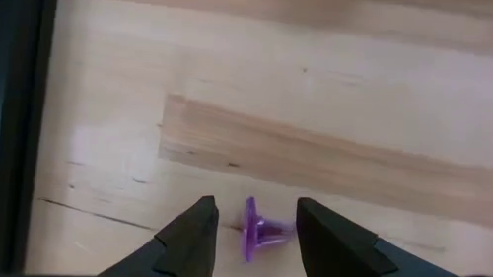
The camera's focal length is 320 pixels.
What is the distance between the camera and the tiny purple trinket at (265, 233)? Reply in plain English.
About 11.9 centimetres.
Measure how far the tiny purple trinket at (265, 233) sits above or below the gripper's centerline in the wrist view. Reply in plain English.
I'd say 1.1 centimetres down.
